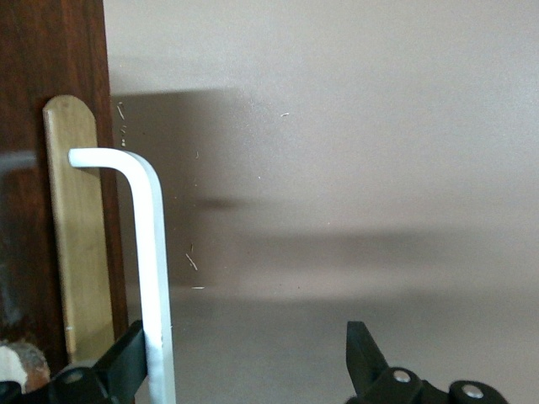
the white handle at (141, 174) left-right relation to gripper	left
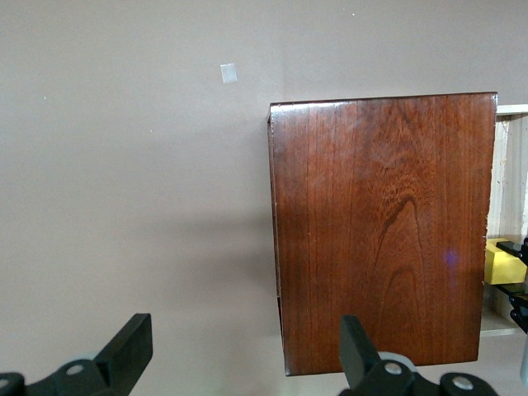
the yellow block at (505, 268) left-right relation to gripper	right
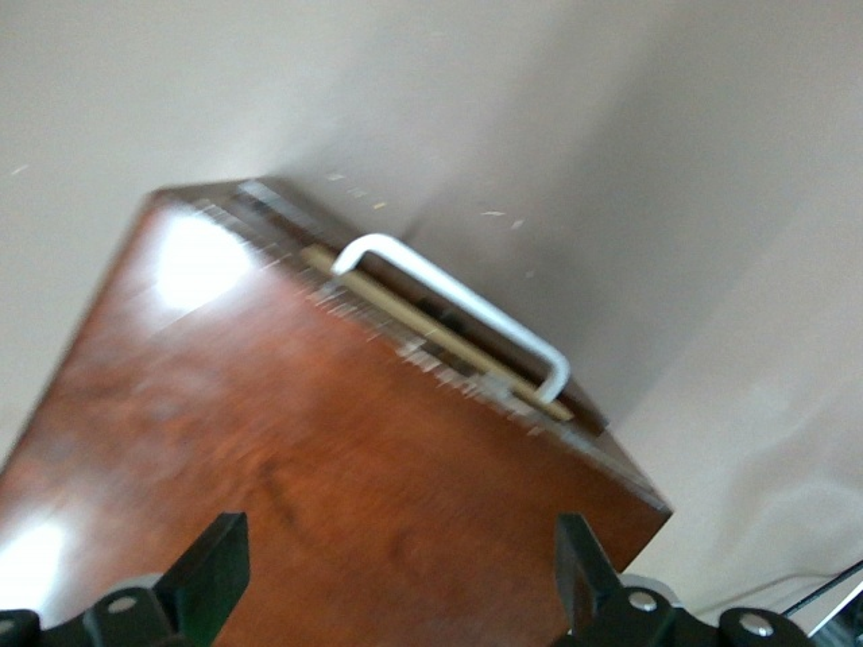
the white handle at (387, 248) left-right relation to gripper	left
